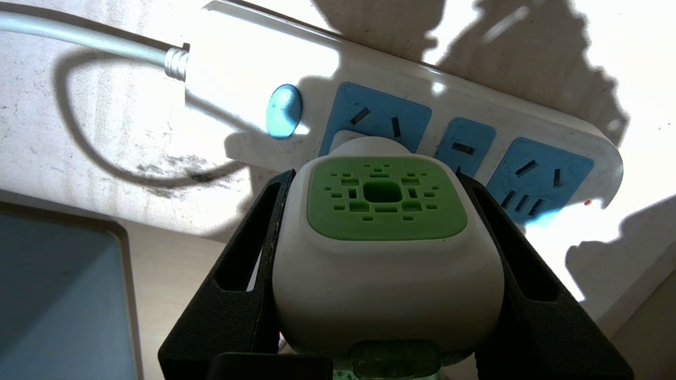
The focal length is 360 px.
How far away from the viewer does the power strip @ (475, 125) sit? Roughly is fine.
roughly 5 inches

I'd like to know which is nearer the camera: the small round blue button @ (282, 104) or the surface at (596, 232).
the small round blue button @ (282, 104)

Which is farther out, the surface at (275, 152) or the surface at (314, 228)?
the surface at (275, 152)

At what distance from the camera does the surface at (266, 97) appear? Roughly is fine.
roughly 5 inches

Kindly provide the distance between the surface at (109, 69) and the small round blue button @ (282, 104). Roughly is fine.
roughly 3 inches

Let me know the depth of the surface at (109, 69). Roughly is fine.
roughly 6 inches

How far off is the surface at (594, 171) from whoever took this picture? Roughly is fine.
roughly 6 inches

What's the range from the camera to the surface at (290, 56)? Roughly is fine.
roughly 5 inches

